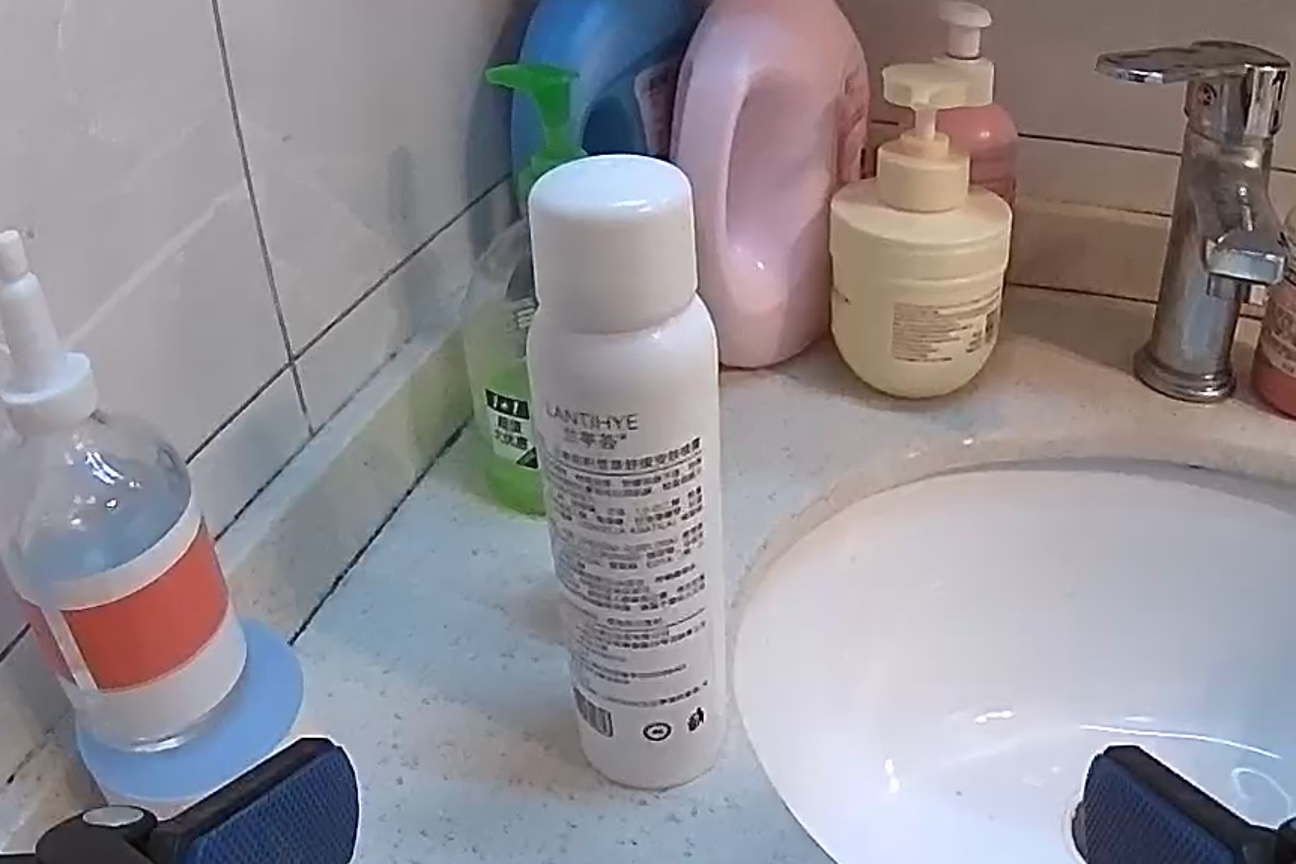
> Does a leftward nudge carry the white sink at pixel (990, 594) away from the centre or toward the centre of the image?
toward the centre
> For the part of the white sink at pixel (990, 594) to be kept by the crop, which half of the frame should be trimmed off, right or left?
left
